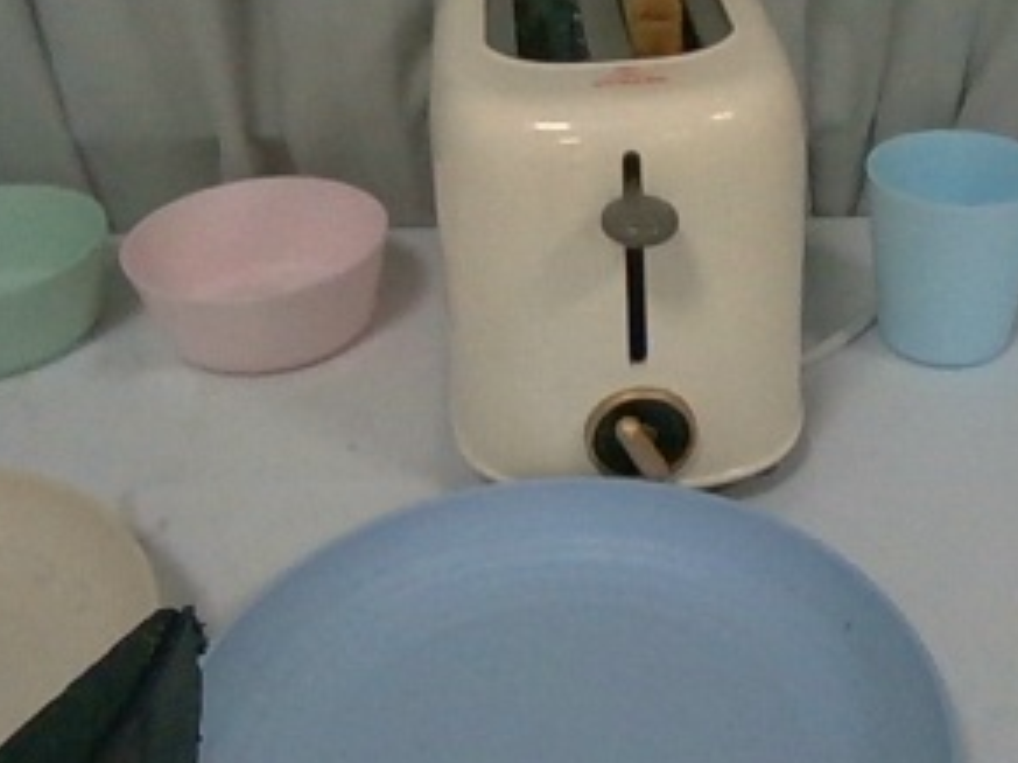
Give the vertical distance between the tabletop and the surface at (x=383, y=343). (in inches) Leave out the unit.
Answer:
0.0
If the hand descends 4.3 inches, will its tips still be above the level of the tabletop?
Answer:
Yes
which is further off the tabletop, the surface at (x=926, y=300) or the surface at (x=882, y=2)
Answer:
surface at (x=882, y=2)
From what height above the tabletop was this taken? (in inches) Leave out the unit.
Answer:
13.1
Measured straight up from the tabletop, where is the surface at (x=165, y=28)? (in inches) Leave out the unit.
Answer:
4.7
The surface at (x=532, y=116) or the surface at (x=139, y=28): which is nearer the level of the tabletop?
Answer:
surface at (x=139, y=28)
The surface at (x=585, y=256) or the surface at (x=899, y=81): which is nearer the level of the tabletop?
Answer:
surface at (x=899, y=81)
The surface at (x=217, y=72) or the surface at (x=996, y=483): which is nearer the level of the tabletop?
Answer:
surface at (x=996, y=483)
